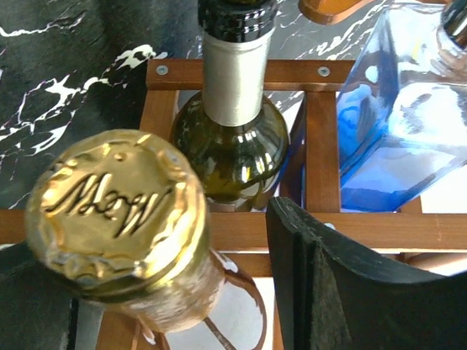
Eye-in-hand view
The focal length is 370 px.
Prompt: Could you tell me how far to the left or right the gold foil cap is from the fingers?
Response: 0.3 inches to the left

